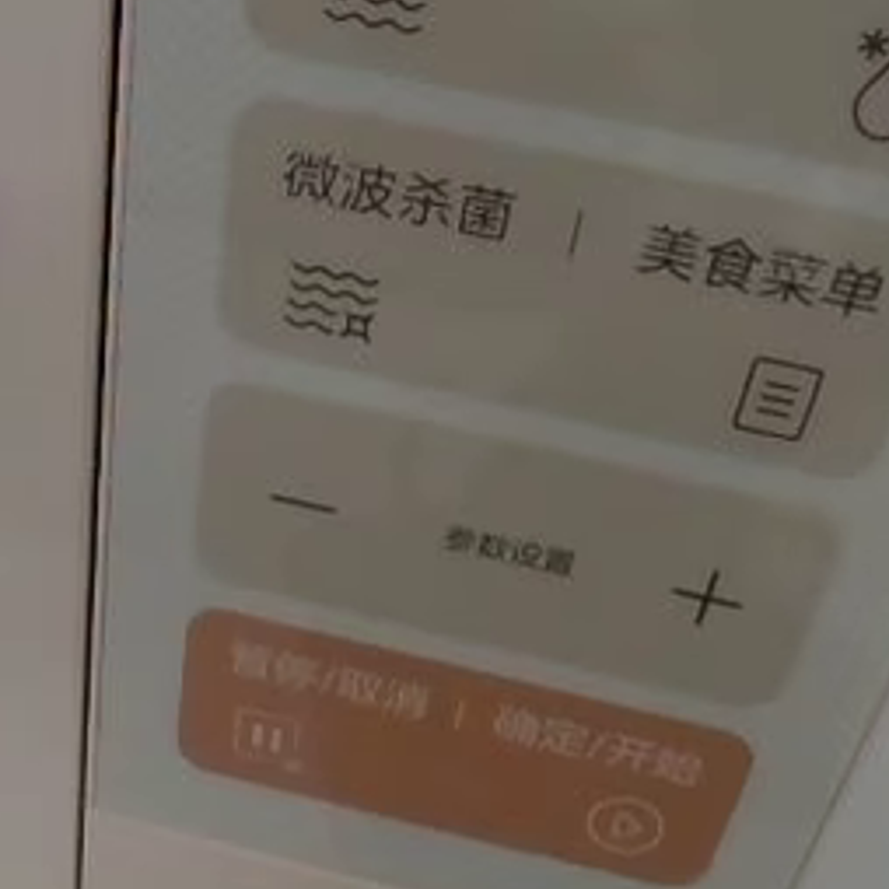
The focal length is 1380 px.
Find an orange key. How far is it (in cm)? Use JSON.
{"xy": [470, 754], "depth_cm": 14.4}
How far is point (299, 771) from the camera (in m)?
0.15
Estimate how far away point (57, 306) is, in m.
0.13
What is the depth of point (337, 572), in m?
0.14
